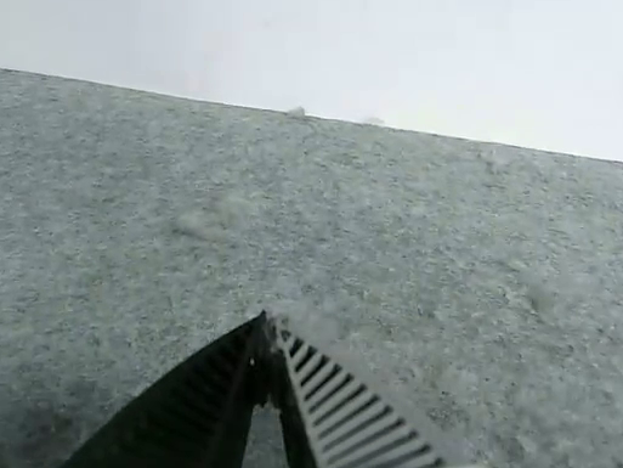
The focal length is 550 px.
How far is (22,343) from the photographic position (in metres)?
0.242

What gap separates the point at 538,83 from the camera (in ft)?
1.402

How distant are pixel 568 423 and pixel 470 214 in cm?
15.7

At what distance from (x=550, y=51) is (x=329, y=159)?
0.183 m

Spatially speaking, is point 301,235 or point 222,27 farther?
point 222,27

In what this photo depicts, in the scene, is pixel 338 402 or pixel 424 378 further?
pixel 424 378

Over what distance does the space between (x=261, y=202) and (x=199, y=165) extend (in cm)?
5.8

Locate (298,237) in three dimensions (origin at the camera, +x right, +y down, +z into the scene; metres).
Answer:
(-0.008, 0.002, 0.327)

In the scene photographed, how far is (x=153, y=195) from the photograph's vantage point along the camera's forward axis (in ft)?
1.123

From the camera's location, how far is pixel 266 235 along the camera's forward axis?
1.067 feet

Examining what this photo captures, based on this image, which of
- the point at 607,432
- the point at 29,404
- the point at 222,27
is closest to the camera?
the point at 29,404

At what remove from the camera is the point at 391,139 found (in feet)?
1.446

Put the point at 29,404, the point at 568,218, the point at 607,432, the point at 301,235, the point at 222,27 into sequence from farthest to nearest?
1. the point at 222,27
2. the point at 568,218
3. the point at 301,235
4. the point at 607,432
5. the point at 29,404

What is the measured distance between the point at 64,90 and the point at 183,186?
163 mm

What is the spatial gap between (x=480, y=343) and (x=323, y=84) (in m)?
0.251

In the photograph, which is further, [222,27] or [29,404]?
[222,27]

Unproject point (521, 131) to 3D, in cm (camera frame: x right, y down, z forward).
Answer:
(17.1, -8.3, 45.2)

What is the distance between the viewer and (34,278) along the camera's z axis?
0.273 meters

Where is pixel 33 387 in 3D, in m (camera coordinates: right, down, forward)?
(-0.116, 0.064, 0.226)

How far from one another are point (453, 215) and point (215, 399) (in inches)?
11.45

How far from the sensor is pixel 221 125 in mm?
423

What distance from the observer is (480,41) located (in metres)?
0.413

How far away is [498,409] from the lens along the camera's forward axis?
0.247 metres
